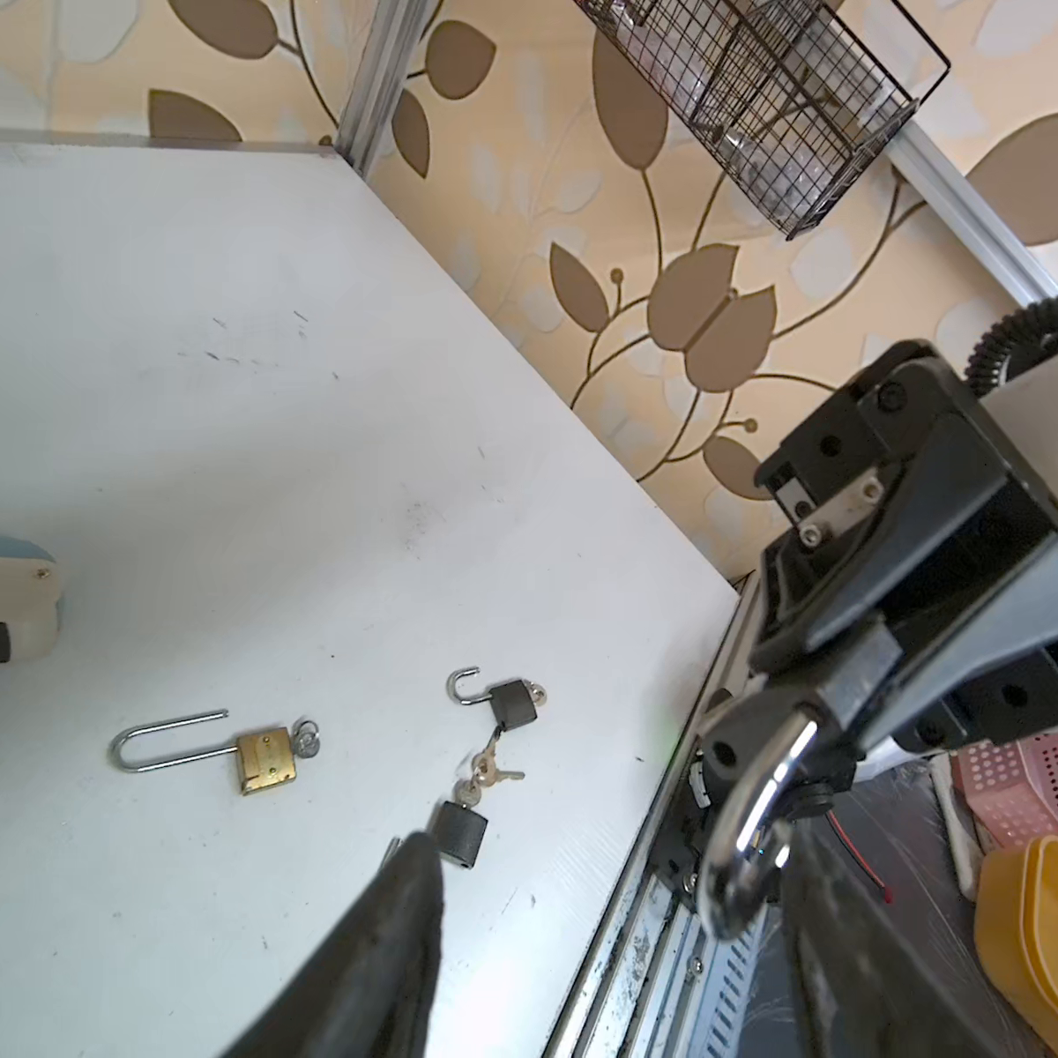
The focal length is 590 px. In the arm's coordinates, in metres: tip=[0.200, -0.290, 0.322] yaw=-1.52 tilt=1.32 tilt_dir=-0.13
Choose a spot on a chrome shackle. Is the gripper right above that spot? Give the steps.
Chrome shackle: at (755, 816)
Going straight down, the gripper lands: below the image
Gap right in the image ≈ 0.011 m
Gap up in the image ≈ 0.002 m
Image right, in the arm's axes = (cos(yaw), sin(yaw)) = (cos(-1.52), sin(-1.52)) = (0.051, -0.999)
Image up, in the arm's axes = (-sin(yaw), cos(yaw)) = (0.999, 0.051)
Move = gap right · image right + gap up · image up = 0.011 · (0.051, -0.999) + 0.002 · (0.999, 0.051) = (0.003, -0.011) m
New position = tip + move = (0.200, -0.290) + (0.003, -0.011) = (0.203, -0.301) m
Distance to move = √(0.003² + (-0.011)²) = 0.011 m
Lined up (within 0.02 m)? 0.011 < 0.02, so yes
